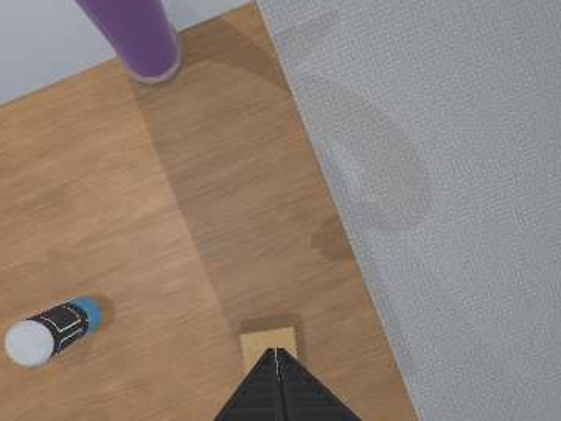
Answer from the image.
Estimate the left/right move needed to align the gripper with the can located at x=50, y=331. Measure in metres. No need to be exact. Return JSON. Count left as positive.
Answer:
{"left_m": 0.24}
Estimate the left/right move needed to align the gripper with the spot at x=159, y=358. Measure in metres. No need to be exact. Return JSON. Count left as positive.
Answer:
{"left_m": 0.16}
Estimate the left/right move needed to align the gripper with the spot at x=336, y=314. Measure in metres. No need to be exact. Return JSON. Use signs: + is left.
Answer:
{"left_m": -0.11}
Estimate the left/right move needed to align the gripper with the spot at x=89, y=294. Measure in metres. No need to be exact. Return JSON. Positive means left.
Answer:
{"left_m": 0.26}
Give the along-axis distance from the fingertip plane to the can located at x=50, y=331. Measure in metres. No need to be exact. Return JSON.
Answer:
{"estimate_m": 0.23}
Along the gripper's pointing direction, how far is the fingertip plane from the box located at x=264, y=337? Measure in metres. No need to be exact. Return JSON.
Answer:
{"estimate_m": 0.30}
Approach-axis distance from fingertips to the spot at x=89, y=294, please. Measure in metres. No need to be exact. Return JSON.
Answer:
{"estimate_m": 0.35}
